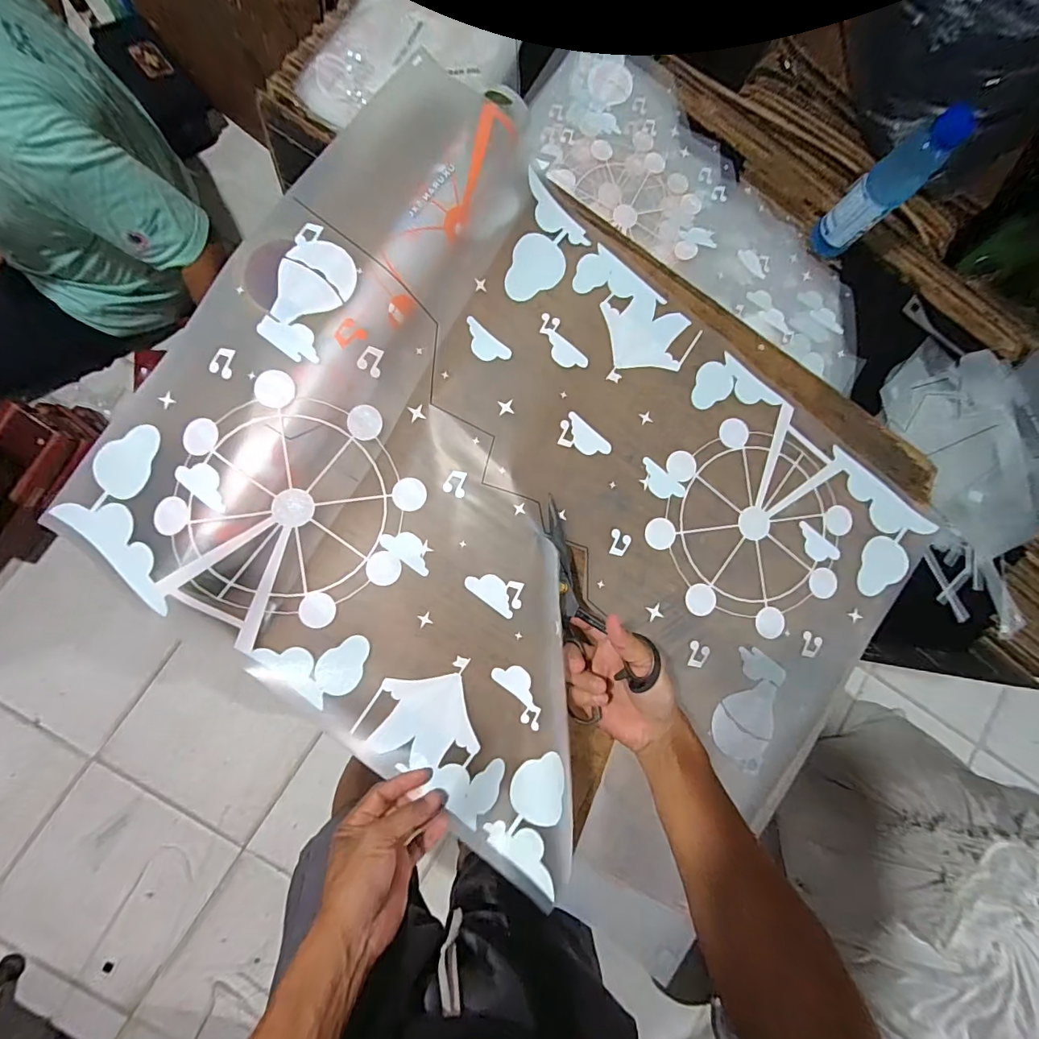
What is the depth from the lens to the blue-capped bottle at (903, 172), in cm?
67.3
